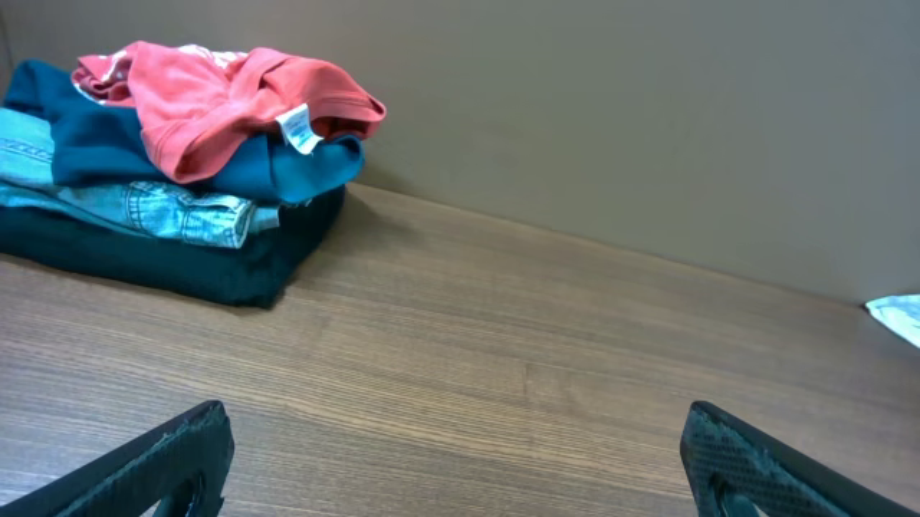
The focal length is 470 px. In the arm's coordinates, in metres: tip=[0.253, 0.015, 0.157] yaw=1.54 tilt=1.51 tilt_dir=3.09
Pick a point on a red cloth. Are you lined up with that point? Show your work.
Red cloth: pixel (209, 98)
Spot straight below the gripper: below the picture
Gap right in the picture: about -0.197 m
Gap up in the picture: about 0.323 m
Picture right, in the arm's axes = (cos(yaw), sin(yaw)) = (cos(1.54), sin(1.54)) = (0.031, 1.000)
Picture up, in the arm's axes = (-sin(yaw), cos(yaw)) = (-1.000, 0.031)
Move = gap right * picture right + gap up * picture up = -0.197 * (0.031, 1.000) + 0.323 * (-1.000, 0.031) = (-0.329, -0.187) m
New position = tip + move = (0.253, 0.015) + (-0.329, -0.187) = (-0.076, -0.172) m
Distance to move = sqrt((-0.329)^2 + (-0.187)^2) = 0.378 m
Lined up (within 0.02 m)? 0.378 >= 0.02, so no
